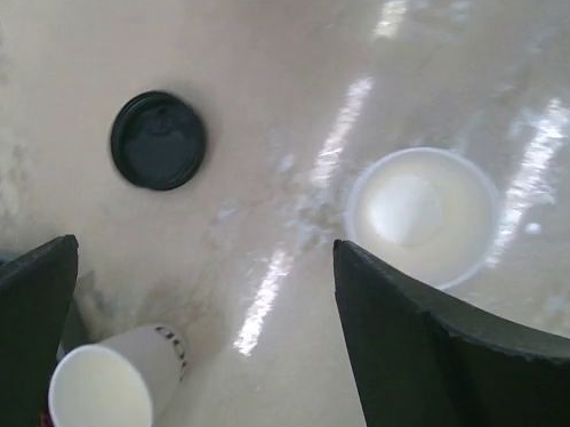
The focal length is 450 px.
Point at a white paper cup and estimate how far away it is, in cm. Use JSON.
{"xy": [112, 386], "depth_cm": 34.2}
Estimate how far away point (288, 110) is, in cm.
41.2
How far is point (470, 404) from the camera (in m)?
0.07
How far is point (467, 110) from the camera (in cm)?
36.7
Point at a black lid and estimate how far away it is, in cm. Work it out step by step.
Pixel: (158, 133)
Opposite edges: (136, 185), (179, 99)
Apparent size = √((179 - 136)² + (185 - 99)²) = 96 px
Real size ≈ 9.0 cm
Distance = focal length · real size / apparent size = 450 · 9.0 / 96 = 42.2 cm
